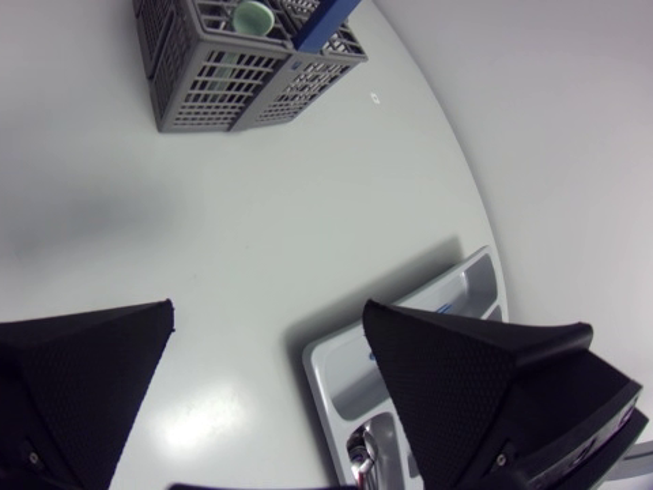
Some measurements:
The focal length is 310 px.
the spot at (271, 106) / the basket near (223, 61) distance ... 9 cm
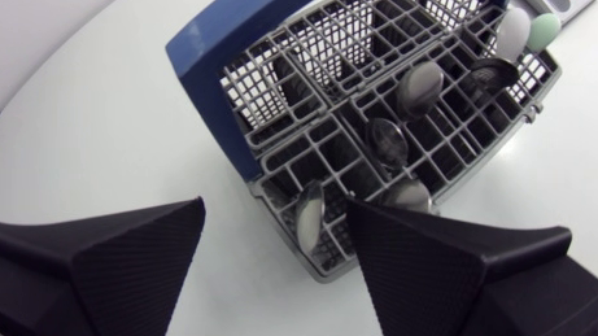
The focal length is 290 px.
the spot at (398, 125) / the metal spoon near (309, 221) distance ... 7 cm
